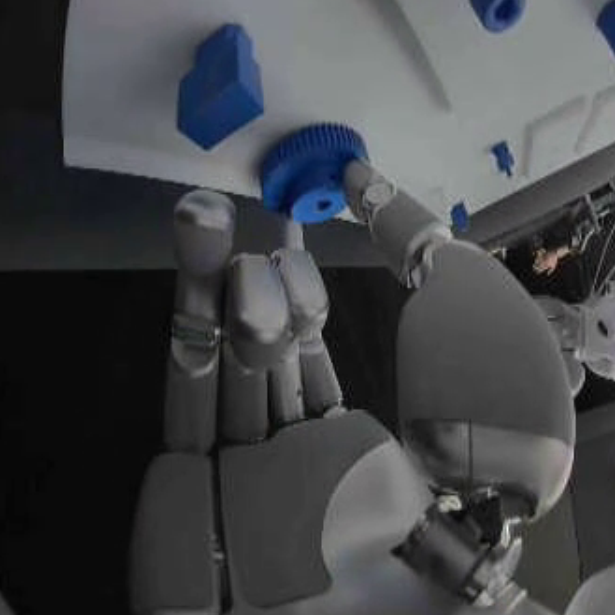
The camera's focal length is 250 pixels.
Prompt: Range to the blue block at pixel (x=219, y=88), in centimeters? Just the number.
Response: 4.9

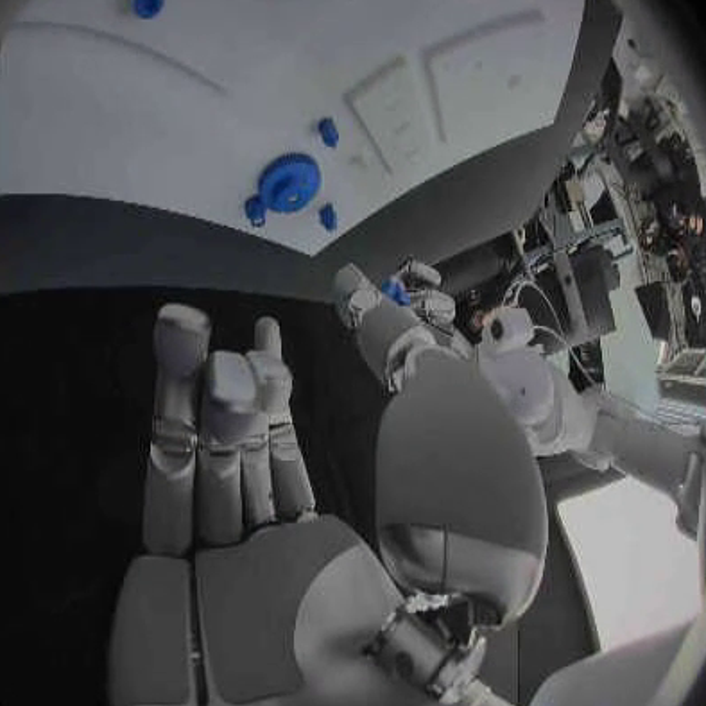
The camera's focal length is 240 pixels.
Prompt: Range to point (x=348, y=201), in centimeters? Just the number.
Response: 28.6

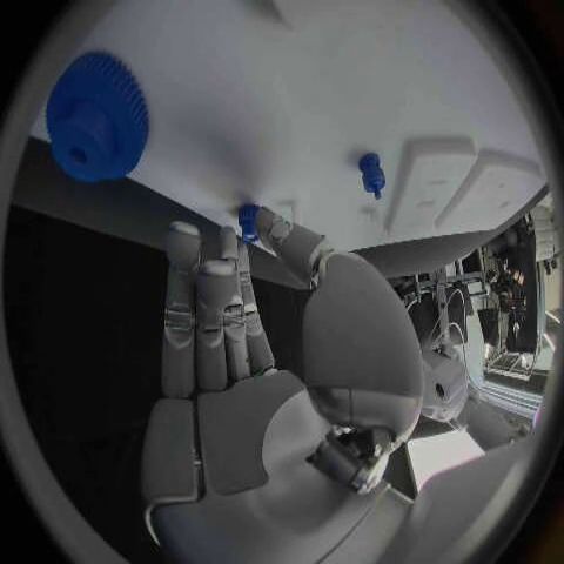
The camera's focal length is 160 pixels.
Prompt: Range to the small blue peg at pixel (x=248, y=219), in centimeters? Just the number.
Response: 12.1

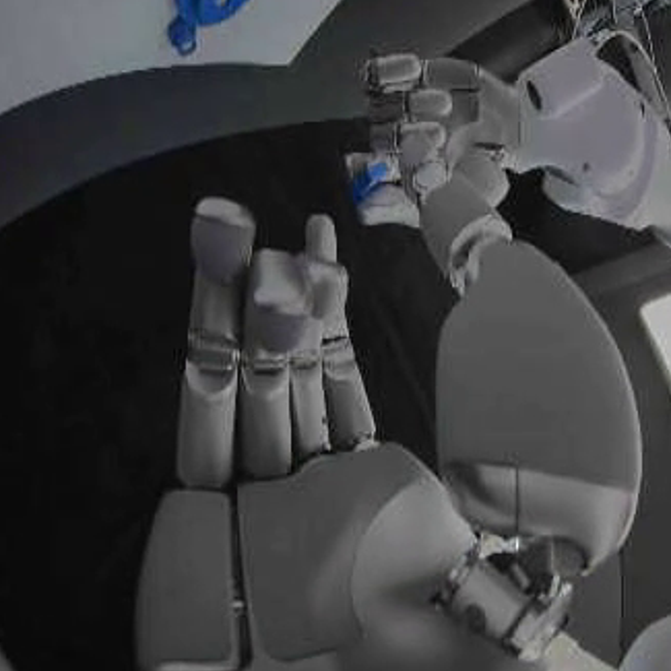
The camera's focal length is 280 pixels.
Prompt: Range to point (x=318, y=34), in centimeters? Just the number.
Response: 25.6

